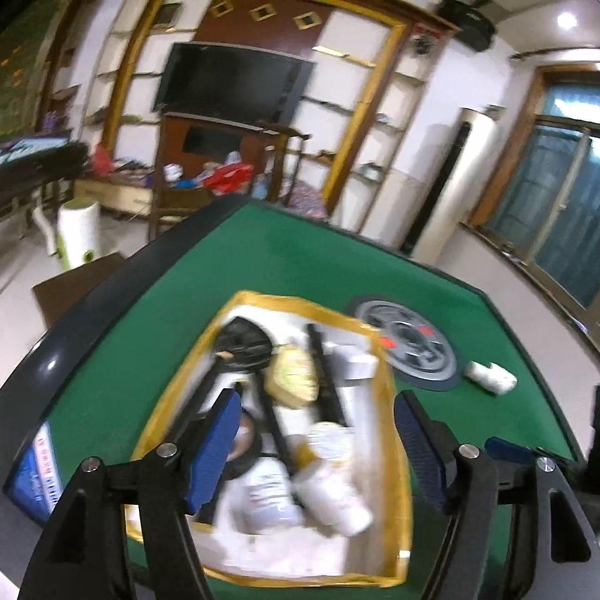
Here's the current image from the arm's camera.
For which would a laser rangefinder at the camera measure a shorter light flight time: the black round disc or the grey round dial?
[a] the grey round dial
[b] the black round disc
[b]
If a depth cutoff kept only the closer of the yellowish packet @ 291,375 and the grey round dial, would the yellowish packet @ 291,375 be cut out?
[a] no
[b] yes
[a]
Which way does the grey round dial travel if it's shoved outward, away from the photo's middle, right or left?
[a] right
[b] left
[a]
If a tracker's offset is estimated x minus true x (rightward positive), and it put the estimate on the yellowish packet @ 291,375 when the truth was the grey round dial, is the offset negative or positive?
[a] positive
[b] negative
[b]
